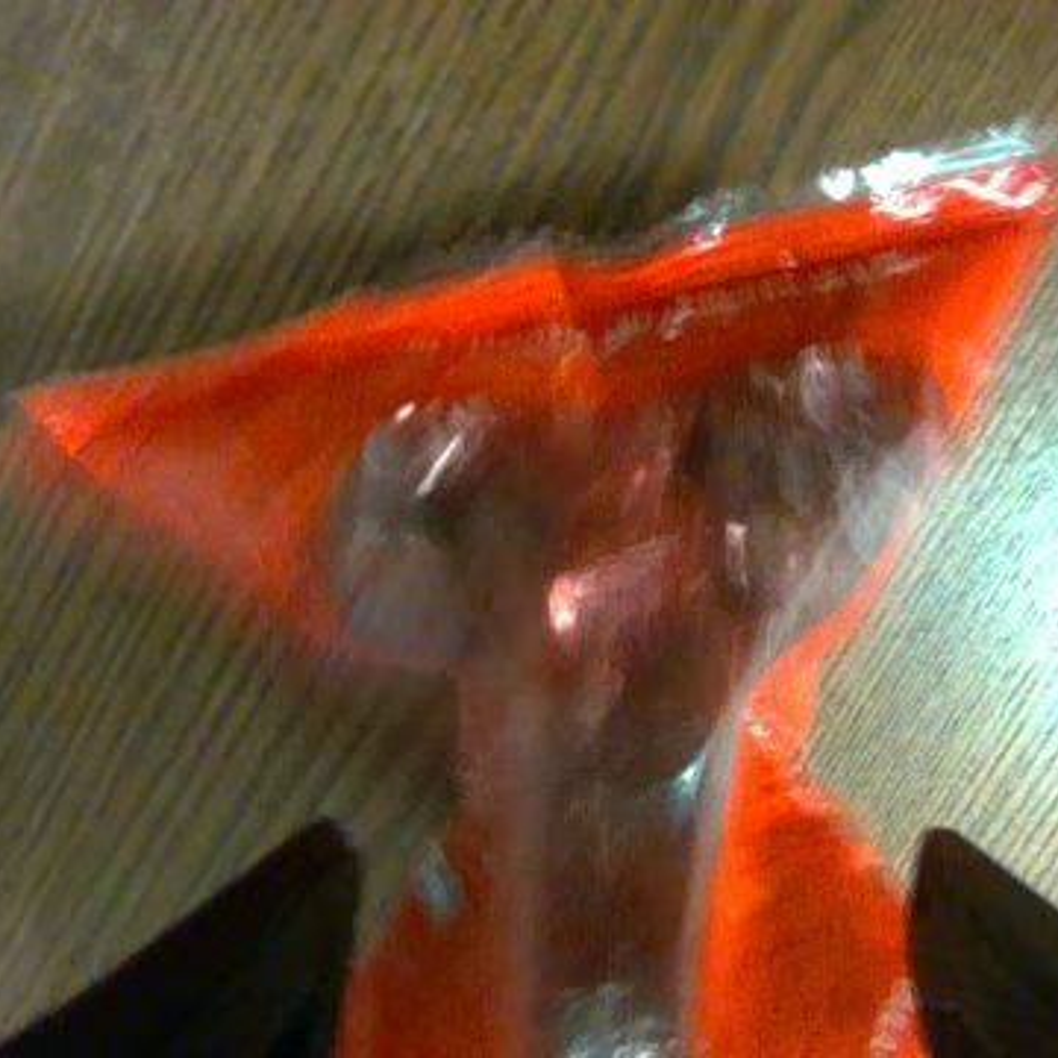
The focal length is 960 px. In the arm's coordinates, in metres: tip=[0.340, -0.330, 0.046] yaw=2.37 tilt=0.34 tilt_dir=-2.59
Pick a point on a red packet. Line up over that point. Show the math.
Red packet: pixel (665, 589)
Going straight down, the gripper lands at: (601, 738)
Gap right in the picture: about 0.009 m
Gap up in the picture: about 0.021 m
Picture right, in the arm's axes = (cos(yaw), sin(yaw)) = (cos(2.37), sin(2.37)) = (-0.717, 0.697)
Picture up, in the arm's axes = (-sin(yaw), cos(yaw)) = (-0.697, -0.717)
Move = gap right * picture right + gap up * picture up = 0.009 * (-0.717, 0.697) + 0.021 * (-0.697, -0.717) = (-0.021, -0.009) m
New position = tip + move = (0.340, -0.330) + (-0.021, -0.009) = (0.319, -0.339) m
Length of the move = sqrt((-0.021)^2 + (-0.009)^2) = 0.023 m
Lined up already (within 0.02 m)? 0.023 >= 0.02, so no
